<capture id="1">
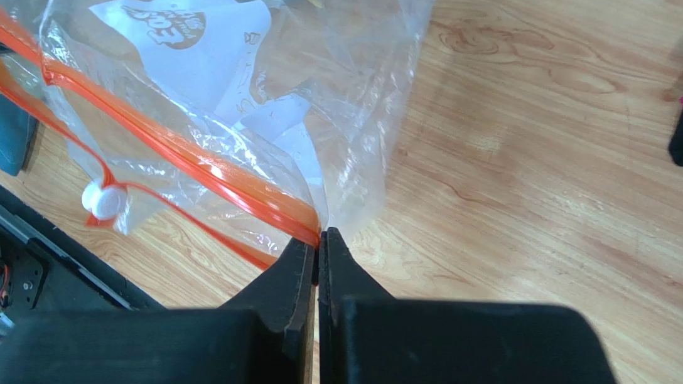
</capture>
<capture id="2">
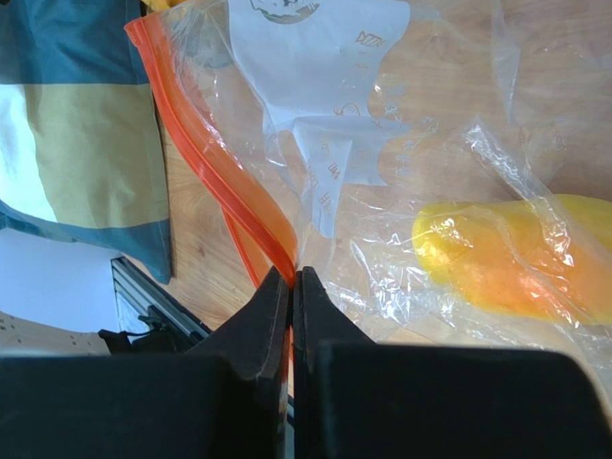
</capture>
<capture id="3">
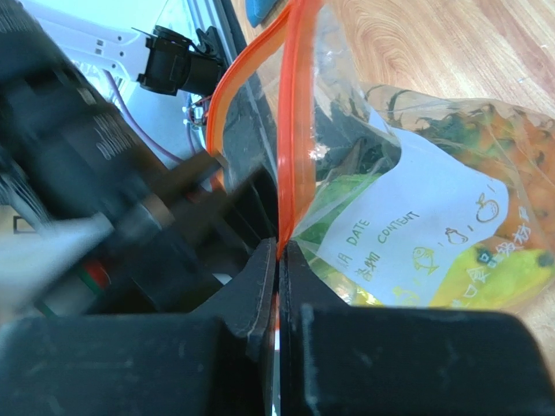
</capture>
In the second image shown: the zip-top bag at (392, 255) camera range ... 33 cm
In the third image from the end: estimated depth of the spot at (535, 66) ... 31 cm
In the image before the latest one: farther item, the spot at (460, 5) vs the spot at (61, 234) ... The spot at (61, 234)
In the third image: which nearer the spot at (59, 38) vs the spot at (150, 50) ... The spot at (59, 38)
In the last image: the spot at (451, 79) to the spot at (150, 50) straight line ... 38 cm
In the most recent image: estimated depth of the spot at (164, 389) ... 3 cm
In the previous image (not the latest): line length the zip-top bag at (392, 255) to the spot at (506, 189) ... 10 cm
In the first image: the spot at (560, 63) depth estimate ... 30 cm
